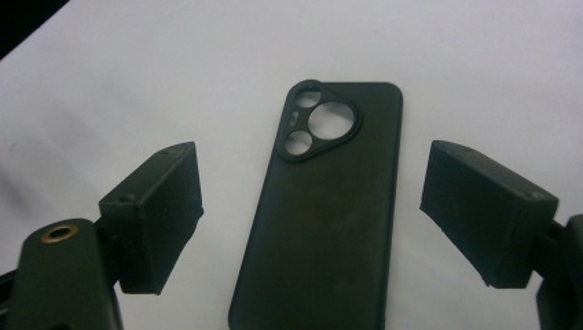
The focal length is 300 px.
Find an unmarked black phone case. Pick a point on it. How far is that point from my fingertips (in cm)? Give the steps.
Where the fingertips would meet: pixel (314, 182), depth ≈ 11.2 cm
Unmarked black phone case: pixel (314, 272), depth ≈ 15.2 cm
Ahead = object depth - fingertip depth = 15.2 - 11.2 = 4.0 cm
Right of the fingertips ≈ 0.3 cm
Down from the fingertips ≈ 4.8 cm
Distance = sqrt(ahead^2 + right^2 + down^2) = sqrt(4.0^2 + 0.3^2 + 4.8^2) = 6.3 cm
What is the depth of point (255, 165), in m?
0.20
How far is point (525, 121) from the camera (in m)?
0.17
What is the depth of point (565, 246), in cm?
6.3
